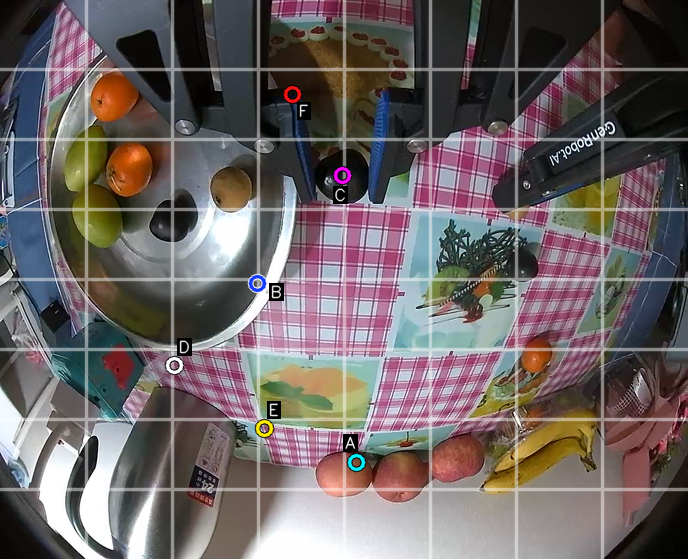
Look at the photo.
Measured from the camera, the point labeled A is 26.6 centimetres away.
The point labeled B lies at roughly 15.0 centimetres from the camera.
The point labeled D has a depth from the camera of 21.5 centimetres.
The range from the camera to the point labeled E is 26.0 centimetres.
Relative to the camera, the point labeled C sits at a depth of 11.4 centimetres.
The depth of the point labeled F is 6.4 centimetres.
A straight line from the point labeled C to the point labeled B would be 8.0 centimetres long.
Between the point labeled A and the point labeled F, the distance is 36.6 centimetres.
